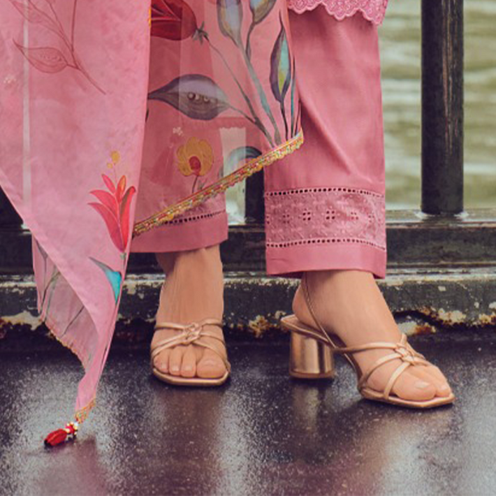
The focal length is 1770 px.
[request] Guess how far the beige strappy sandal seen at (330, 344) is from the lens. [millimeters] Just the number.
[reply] 2053
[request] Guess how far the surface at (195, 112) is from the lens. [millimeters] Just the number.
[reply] 2056
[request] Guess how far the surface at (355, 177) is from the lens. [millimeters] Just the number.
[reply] 2058
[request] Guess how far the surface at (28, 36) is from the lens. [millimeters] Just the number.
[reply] 1892
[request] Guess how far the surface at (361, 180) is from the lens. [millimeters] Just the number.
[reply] 2063
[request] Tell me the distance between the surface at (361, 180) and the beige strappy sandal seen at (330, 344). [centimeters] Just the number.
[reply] 19.4
